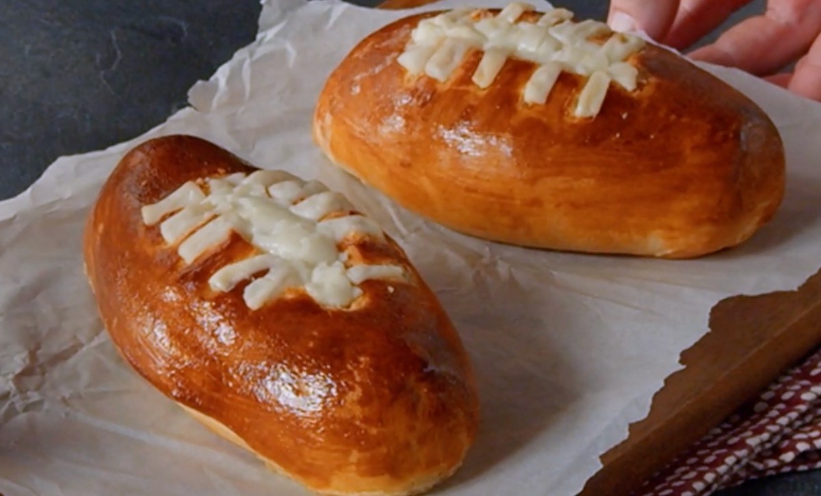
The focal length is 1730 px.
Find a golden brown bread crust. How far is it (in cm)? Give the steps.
Position in the image: (553, 155)
Edges: (317, 119), (783, 185)
Span in pixels = √((783 − 317)² + (185 − 119)²) = 471 px
Physical span ≈ 17.0 cm
Depth = focal length × physical span ÷ span in pixels = 1730 × 17.0 ÷ 471 = 62.4 cm
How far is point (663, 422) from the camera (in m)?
0.565
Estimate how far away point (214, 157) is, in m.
0.602
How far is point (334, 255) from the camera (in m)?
0.553
